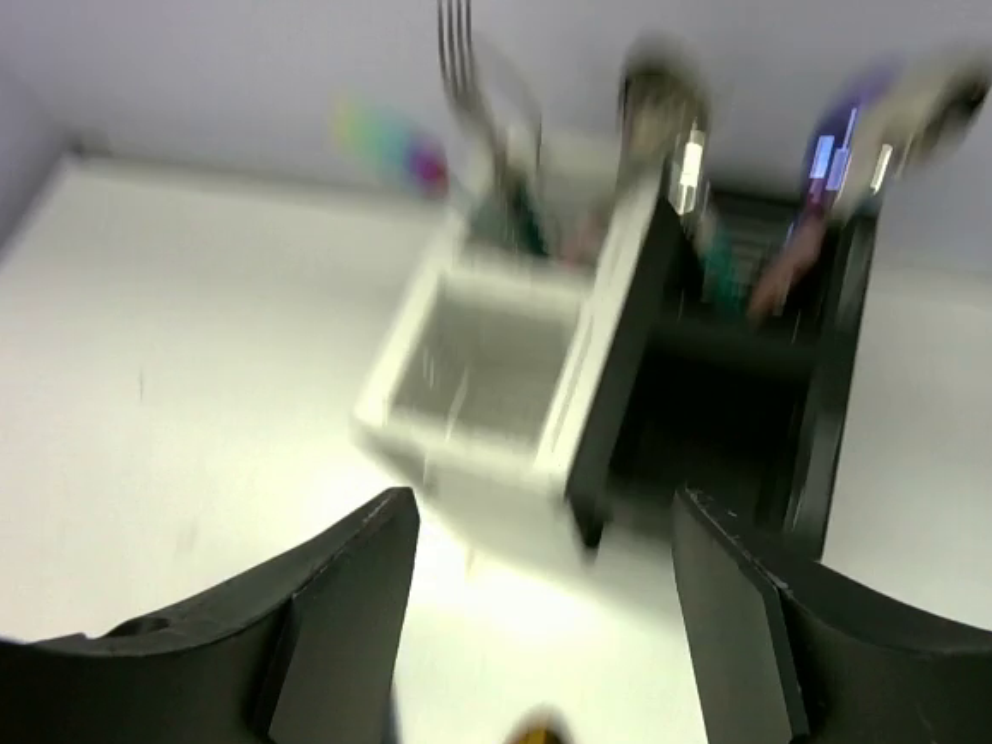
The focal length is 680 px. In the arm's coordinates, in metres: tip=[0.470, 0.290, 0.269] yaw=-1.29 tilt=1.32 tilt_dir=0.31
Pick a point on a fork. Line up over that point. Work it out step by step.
Fork: pixel (453, 50)
Going straight down, the gripper lands at: (598, 651)
Gap right in the image ≈ -0.054 m
Gap up in the image ≈ 0.266 m
Image right, in the arm's axes = (cos(yaw), sin(yaw)) = (cos(-1.29), sin(-1.29)) = (0.277, -0.961)
Image up, in the arm's axes = (-sin(yaw), cos(yaw)) = (0.961, 0.277)
Move = gap right · image right + gap up · image up = -0.054 · (0.277, -0.961) + 0.266 · (0.961, 0.277) = (0.241, 0.126) m
New position = tip + move = (0.470, 0.290) + (0.241, 0.126) = (0.711, 0.416) m
Length of the move = √(0.241² + 0.126²) = 0.272 m
Lined up already (within 0.02 m)? 0.272 ≥ 0.02, so no
